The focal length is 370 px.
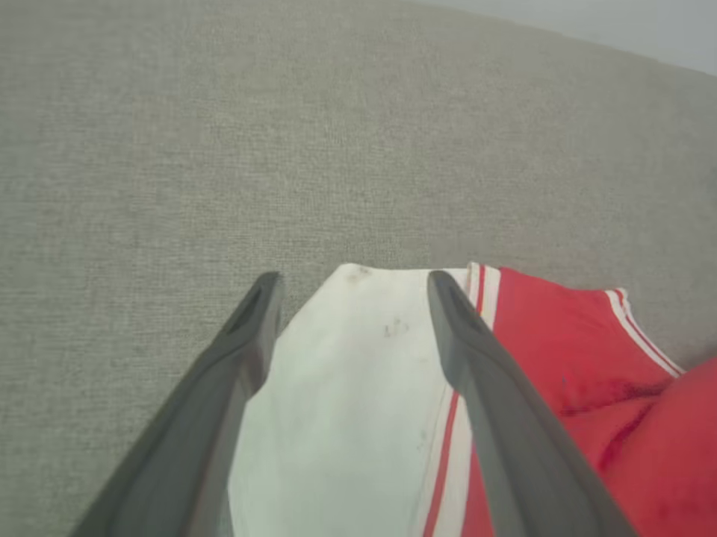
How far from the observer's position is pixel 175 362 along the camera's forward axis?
15.6cm

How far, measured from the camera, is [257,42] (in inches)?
9.85

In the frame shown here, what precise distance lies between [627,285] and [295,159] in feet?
0.72

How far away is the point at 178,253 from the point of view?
0.17 m

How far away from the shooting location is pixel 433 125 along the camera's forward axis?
0.805 ft

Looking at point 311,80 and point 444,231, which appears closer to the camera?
point 444,231

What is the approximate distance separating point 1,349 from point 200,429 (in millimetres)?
144

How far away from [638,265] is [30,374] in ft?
1.09

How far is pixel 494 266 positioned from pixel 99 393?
7.77 inches

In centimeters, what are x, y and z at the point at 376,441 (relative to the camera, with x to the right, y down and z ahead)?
(0.8, 7.7, 16.3)

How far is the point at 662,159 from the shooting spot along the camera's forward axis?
291 millimetres

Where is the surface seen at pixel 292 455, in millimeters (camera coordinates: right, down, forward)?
(-28, 78, 154)

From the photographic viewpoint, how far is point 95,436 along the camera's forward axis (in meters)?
0.14

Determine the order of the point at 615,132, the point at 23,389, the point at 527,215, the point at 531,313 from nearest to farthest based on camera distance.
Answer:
the point at 23,389, the point at 531,313, the point at 527,215, the point at 615,132

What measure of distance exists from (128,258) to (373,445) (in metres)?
0.14

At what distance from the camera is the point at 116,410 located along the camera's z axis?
14.6 cm

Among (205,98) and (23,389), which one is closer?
(23,389)

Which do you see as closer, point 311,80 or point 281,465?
point 281,465

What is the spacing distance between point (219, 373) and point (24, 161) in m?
0.19

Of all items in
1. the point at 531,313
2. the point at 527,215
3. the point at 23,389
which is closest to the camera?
the point at 23,389

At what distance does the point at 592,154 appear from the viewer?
10.62 inches

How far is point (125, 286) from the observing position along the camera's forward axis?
163 millimetres

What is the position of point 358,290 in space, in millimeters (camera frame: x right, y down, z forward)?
(0, 11, 184)
